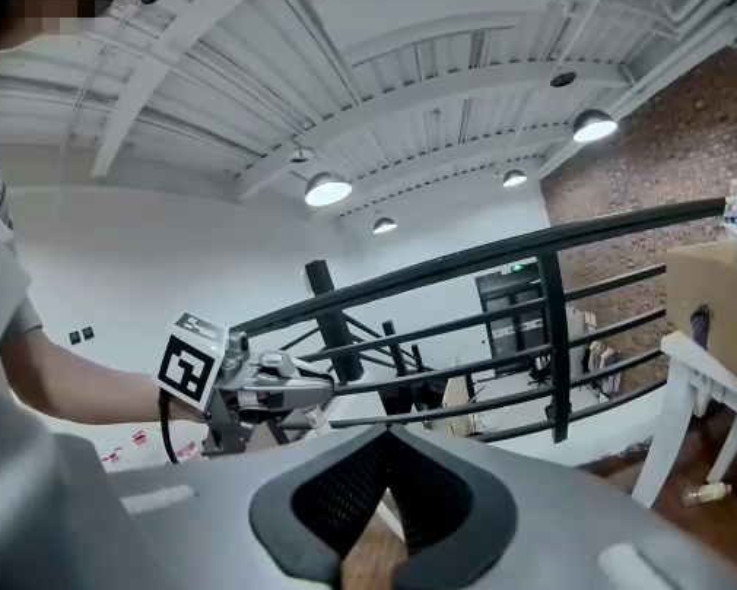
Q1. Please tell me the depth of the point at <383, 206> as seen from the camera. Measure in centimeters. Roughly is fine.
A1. Approximately 564 cm

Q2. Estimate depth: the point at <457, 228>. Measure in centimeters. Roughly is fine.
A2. Approximately 517 cm

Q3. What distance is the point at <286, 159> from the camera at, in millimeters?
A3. Approximately 2465 mm

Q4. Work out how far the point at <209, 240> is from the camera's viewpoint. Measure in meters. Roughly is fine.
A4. Approximately 2.32 m

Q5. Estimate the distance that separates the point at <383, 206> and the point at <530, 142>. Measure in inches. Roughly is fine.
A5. Approximately 144 in

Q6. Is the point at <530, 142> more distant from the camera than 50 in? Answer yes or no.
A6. Yes

